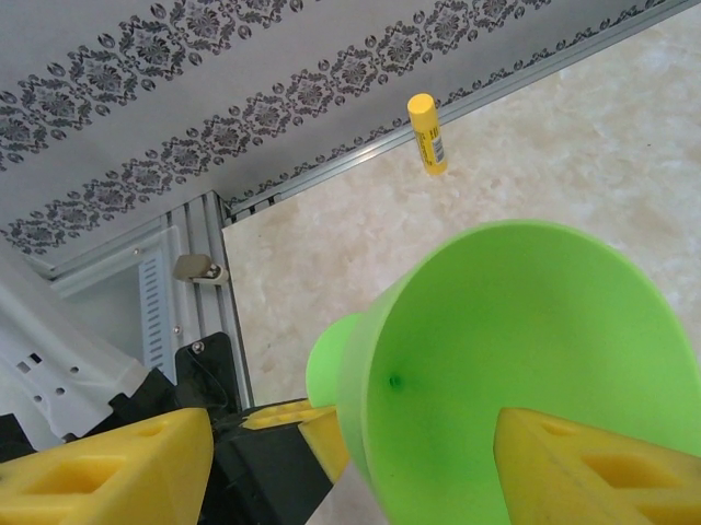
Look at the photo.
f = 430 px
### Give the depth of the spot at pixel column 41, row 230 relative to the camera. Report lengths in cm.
58.2 centimetres, roughly.

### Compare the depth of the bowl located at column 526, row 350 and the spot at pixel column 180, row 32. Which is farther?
The spot at pixel column 180, row 32 is further.

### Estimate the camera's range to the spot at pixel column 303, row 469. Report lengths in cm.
Approximately 21.3 centimetres.

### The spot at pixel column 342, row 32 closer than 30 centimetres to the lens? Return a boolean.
False

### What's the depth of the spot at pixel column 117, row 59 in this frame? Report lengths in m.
Looks like 0.427 metres.

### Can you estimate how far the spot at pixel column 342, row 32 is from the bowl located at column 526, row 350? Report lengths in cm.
It comes to 44.6 centimetres.

